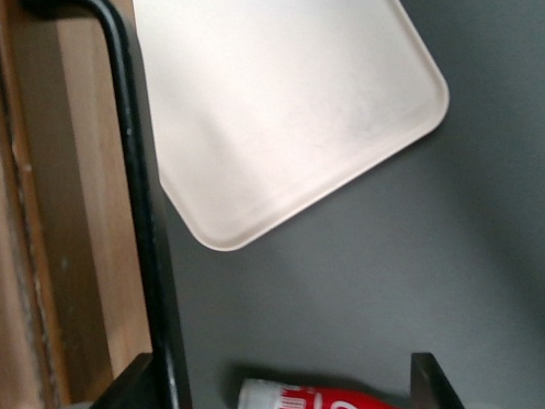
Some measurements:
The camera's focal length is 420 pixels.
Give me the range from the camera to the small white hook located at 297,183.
I can't answer that: there isn't a small white hook in the photo.
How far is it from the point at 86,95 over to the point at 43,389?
I'd say 10.9 centimeters.
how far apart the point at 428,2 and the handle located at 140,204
35.7 centimeters
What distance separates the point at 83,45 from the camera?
Approximately 17.7 centimeters.
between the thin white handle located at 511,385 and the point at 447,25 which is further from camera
There isn't a thin white handle in this view.
